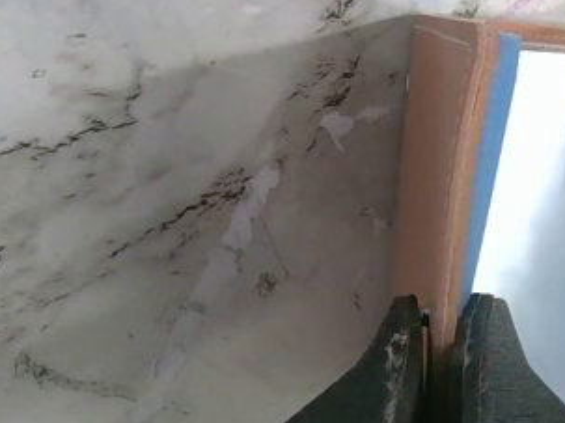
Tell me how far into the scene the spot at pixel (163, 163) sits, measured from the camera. Somewhere near 16.8 cm.
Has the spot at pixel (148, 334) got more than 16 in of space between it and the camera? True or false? False
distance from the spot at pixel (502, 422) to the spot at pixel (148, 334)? I get 10.4 cm.
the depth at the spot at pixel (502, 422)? Its depth is about 8.4 cm.
